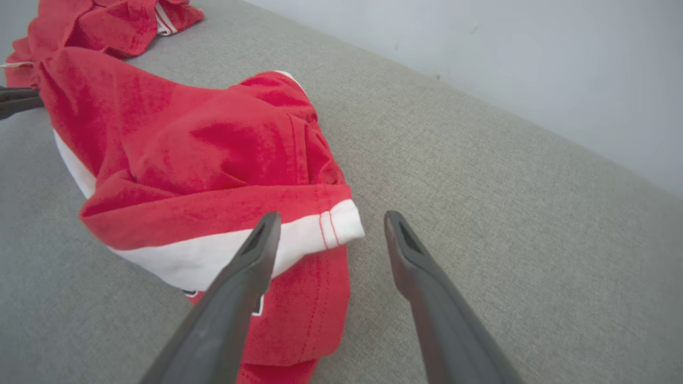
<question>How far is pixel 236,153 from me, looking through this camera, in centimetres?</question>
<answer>Its depth is about 13.9 cm.</answer>
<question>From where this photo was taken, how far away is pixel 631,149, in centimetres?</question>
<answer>About 33.1 cm from the camera.</answer>
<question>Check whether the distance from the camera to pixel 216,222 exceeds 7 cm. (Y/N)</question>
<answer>Y</answer>
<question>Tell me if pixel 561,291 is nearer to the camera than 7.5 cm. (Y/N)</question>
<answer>N</answer>
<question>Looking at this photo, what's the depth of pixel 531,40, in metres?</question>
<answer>About 0.328 m.</answer>
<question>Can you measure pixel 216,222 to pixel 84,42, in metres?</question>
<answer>About 0.337 m.</answer>
